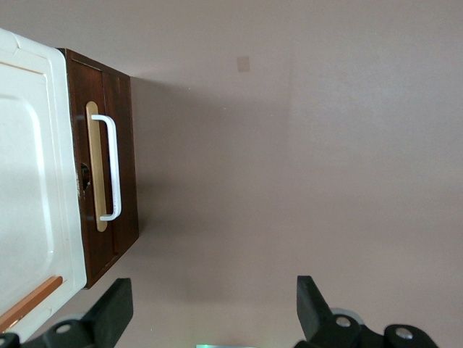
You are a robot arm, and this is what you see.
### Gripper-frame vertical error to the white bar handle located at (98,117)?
0.098 metres up

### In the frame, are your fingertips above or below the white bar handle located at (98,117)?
below

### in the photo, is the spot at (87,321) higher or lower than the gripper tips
lower

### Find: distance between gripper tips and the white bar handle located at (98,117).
about 0.355 metres

